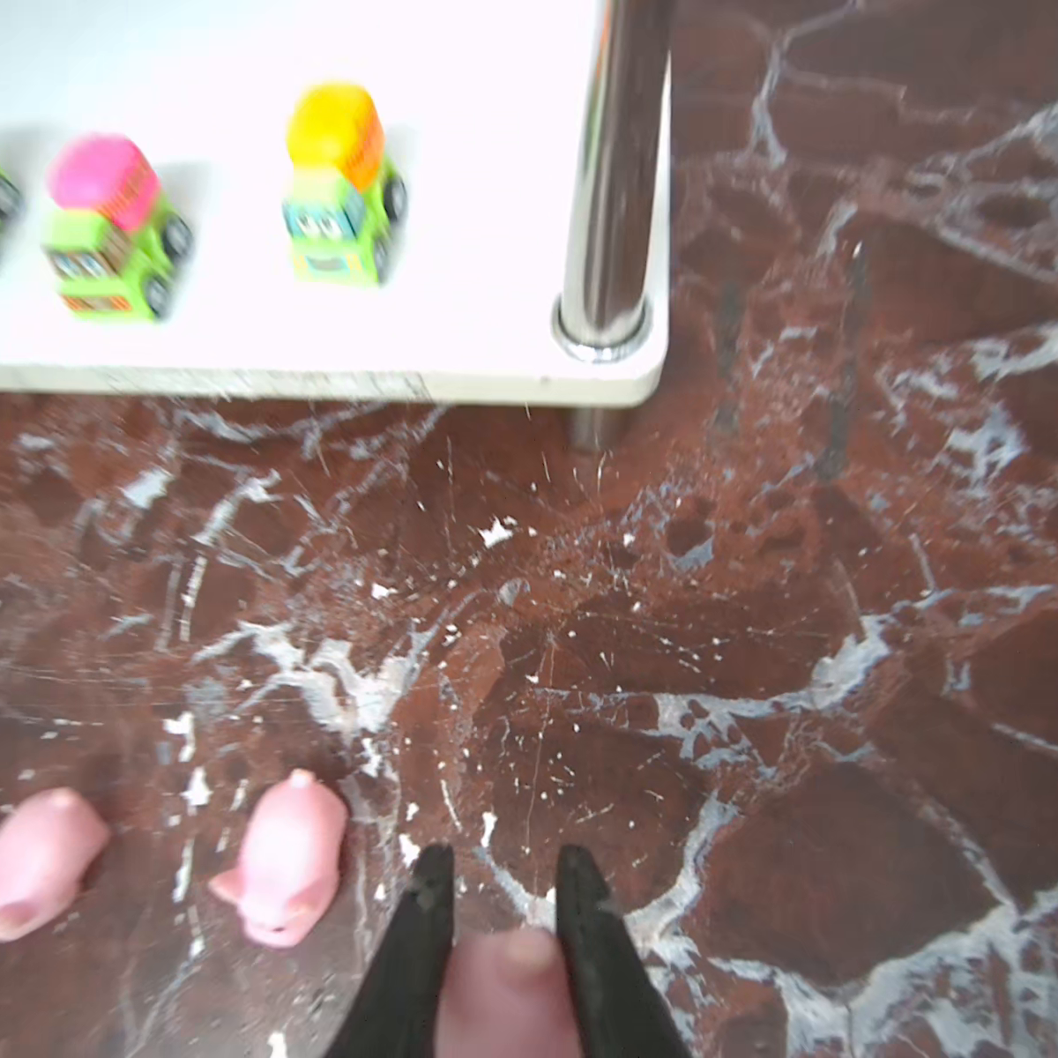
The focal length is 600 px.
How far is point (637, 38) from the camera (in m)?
0.104
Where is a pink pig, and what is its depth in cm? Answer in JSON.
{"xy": [17, 879], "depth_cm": 19.5}
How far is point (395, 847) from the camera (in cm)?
20.7
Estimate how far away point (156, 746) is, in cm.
22.7
